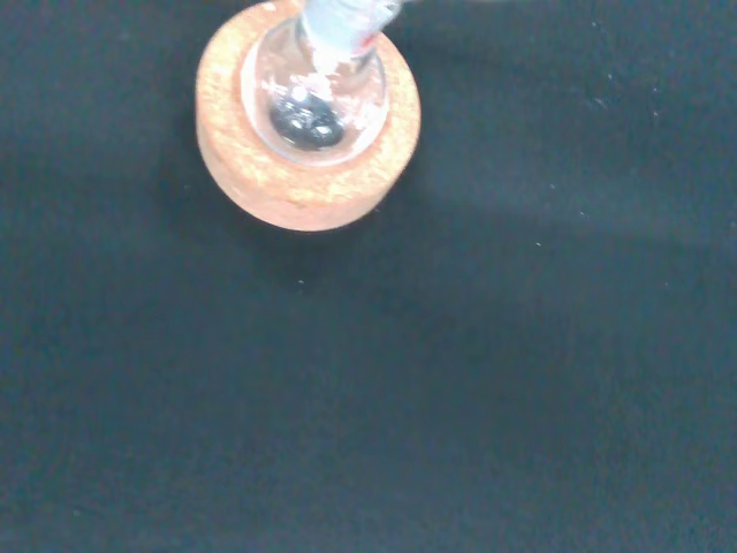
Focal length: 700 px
**Question:** Given 10 centimeters, is the spot at pixel (618, 120) nearer the camera than that?
**Answer:** no

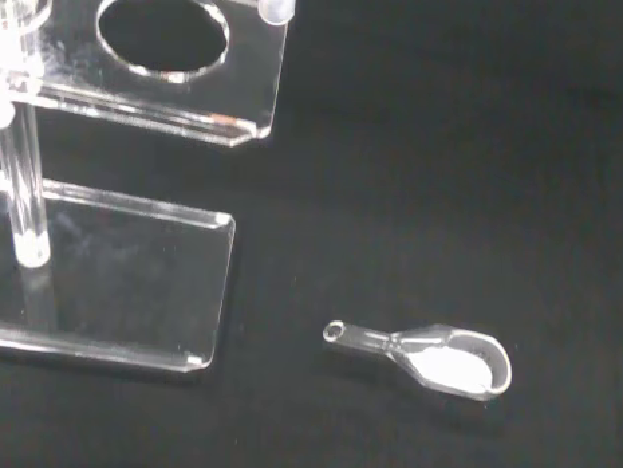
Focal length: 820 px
**Question:** Given 100 centimeters, is the spot at pixel (323, 413) nearer the camera than that?
**Answer:** yes

